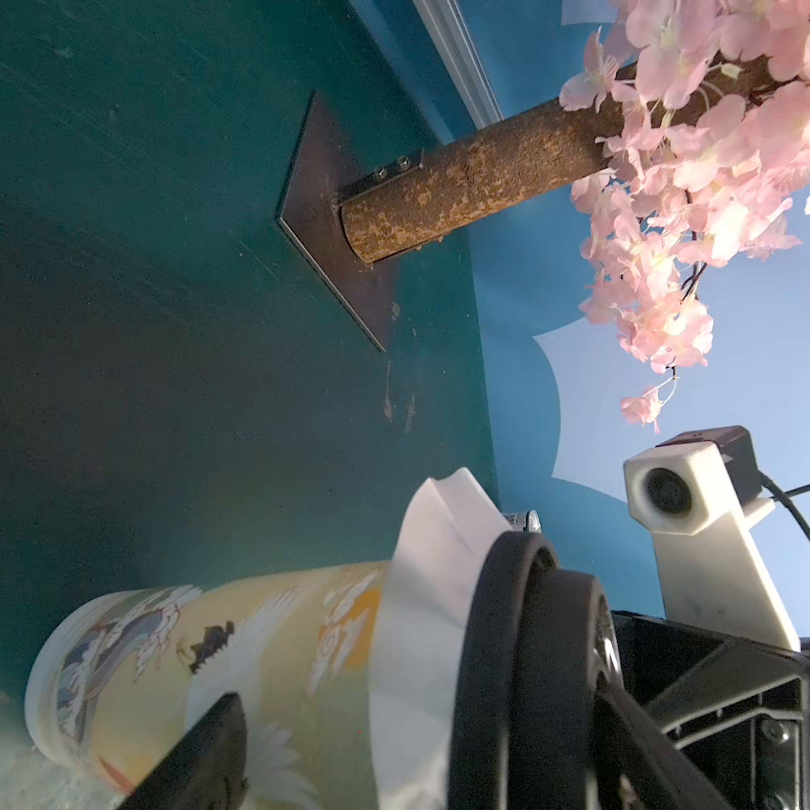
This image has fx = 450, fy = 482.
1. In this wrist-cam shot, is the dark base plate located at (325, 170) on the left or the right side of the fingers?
left
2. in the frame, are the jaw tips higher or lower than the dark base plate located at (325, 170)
lower
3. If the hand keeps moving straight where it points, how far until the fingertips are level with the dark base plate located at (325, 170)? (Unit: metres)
0.322
